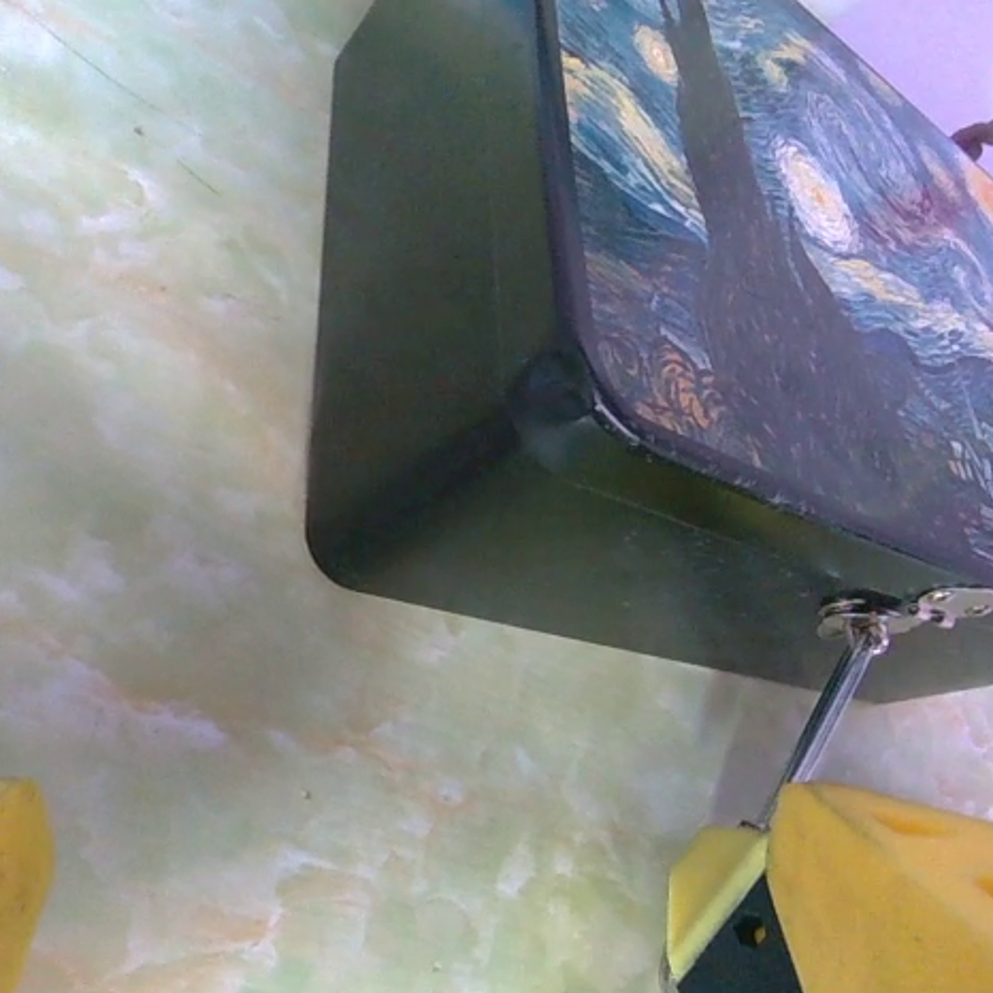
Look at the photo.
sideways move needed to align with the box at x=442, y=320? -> 0.5 centimeters to the right
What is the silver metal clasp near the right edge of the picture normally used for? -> It is normally used to keep a lid fastened shut.
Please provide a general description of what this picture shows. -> A dark box with a swirling painted design on its lid rests on a green, marble-patterned surface, with yellow gripper fingers visible along the lower edge.
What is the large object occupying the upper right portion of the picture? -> A dark box with a painted lid
